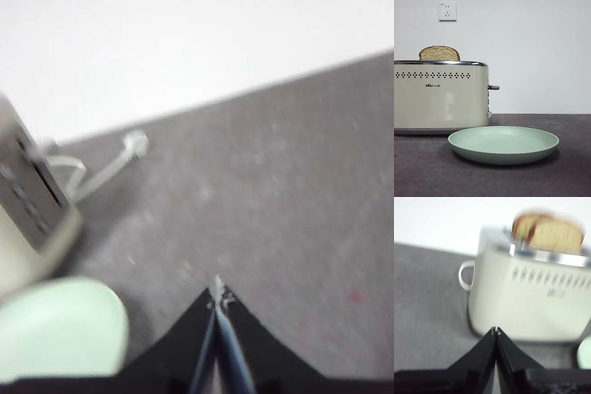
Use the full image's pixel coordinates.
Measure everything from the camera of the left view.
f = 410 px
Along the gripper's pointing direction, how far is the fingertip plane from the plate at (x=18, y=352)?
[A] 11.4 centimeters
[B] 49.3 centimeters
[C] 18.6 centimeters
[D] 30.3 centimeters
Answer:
[C] 18.6 centimeters
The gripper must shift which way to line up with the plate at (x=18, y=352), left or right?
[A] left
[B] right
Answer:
[A] left
